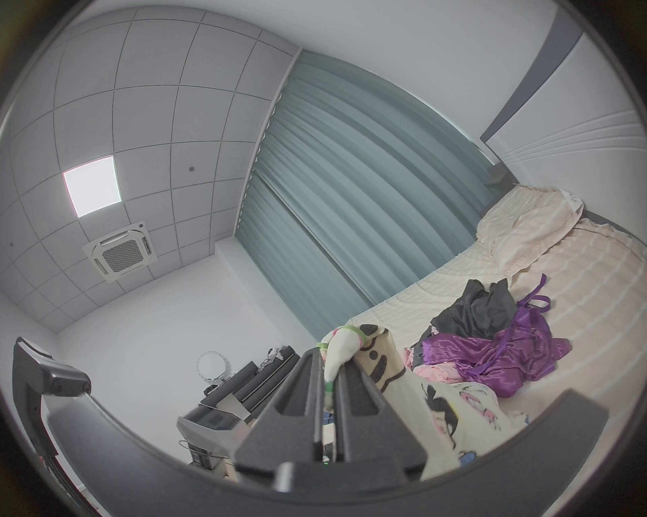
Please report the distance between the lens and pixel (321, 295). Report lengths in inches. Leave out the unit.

95.8

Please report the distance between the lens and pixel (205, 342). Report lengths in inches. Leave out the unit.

93.8

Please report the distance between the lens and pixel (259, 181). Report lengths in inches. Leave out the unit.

93.0

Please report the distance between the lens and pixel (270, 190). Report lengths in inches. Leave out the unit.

90.2

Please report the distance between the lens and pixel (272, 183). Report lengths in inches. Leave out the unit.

87.6

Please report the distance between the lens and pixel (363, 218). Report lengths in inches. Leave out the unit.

65.4

